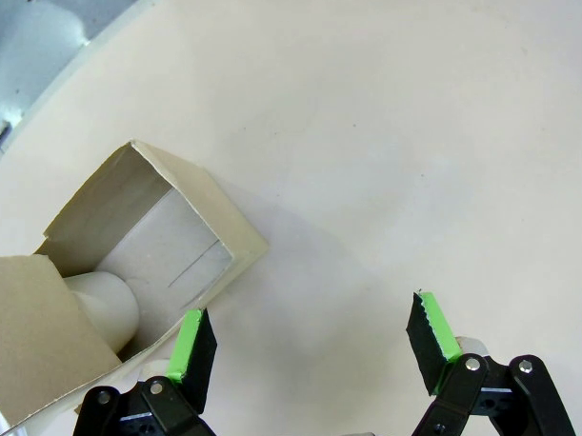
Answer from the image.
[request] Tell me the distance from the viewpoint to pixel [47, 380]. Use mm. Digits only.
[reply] 109
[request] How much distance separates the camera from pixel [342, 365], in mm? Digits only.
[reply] 231
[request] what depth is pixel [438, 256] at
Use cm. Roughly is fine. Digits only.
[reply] 23
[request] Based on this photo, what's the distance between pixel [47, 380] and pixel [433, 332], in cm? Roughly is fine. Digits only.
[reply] 16
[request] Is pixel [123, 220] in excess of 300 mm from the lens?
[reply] No.
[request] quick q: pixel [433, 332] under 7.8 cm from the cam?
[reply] No.
